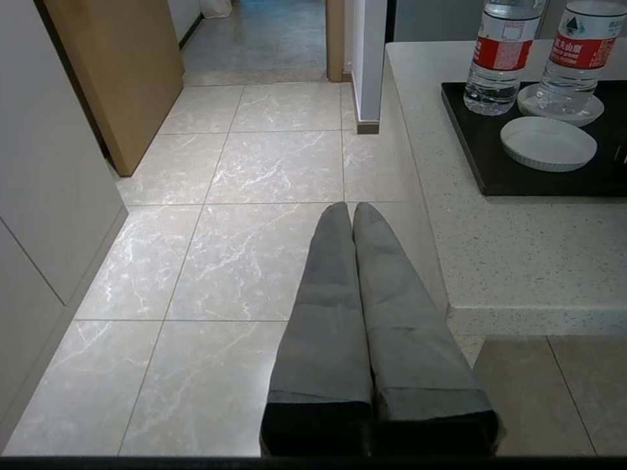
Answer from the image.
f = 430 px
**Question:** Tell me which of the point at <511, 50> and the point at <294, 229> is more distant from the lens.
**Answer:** the point at <294, 229>

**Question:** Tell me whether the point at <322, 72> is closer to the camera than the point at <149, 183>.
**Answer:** no

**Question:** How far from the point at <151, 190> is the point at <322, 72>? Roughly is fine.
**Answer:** 1.6 meters

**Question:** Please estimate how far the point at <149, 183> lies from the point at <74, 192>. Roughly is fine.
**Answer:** 0.6 meters

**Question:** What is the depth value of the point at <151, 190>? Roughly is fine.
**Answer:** 2.0 meters

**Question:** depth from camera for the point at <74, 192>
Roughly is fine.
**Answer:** 1.5 meters

